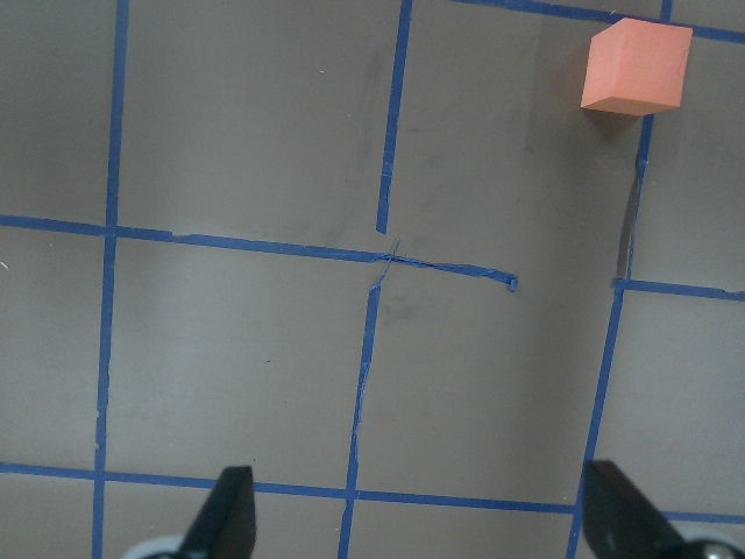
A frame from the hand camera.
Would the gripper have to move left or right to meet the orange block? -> right
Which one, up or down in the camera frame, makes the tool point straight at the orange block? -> up
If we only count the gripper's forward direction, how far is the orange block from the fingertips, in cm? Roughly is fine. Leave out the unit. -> 30
